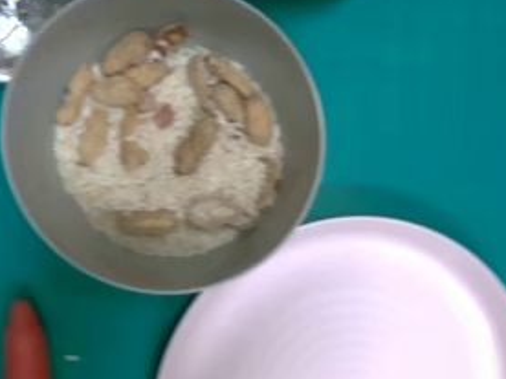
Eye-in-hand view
Can the hand, opened 0.2 m, get around the scrap-filled bowl located at (134, 6)? (Y/N)
=> Y
Can you tell how far the scrap-filled bowl located at (134, 6) is from the camera? Answer in a sentence.
=> The z-distance from the camera to the scrap-filled bowl located at (134, 6) is 0.230 m.
Roughly how far is the scrap-filled bowl located at (134, 6) from the teal tray located at (440, 37) in the actual scene? Answer in a sentence.
=> The estimated distance from the teal tray located at (440, 37) to the scrap-filled bowl located at (134, 6) is 0.147 m.
